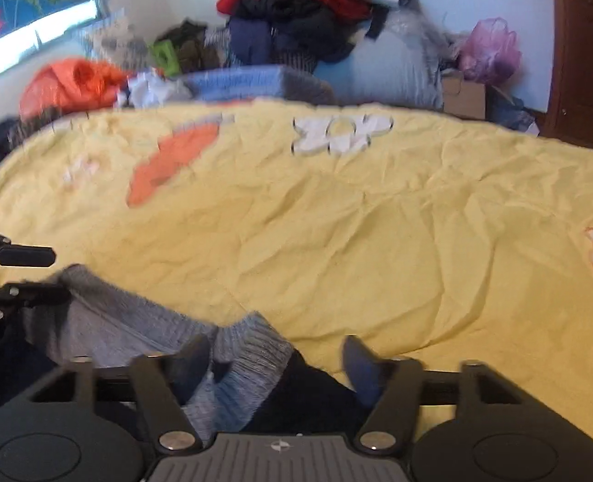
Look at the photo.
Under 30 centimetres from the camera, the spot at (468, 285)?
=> Yep.
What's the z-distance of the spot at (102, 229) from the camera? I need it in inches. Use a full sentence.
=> The spot at (102, 229) appears at a camera distance of 11.3 inches.
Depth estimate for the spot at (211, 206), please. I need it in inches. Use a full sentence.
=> The range from the camera to the spot at (211, 206) is 10.8 inches.
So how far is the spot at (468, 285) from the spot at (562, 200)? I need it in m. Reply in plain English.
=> Straight-line distance, the spot at (468, 285) to the spot at (562, 200): 0.133 metres.
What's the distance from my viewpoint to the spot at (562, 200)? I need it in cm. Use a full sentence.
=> Seen from the camera, the spot at (562, 200) lies at a depth of 20.7 centimetres.
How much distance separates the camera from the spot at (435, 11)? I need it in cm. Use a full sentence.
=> In this image, the depth of the spot at (435, 11) is roughly 143.2 centimetres.
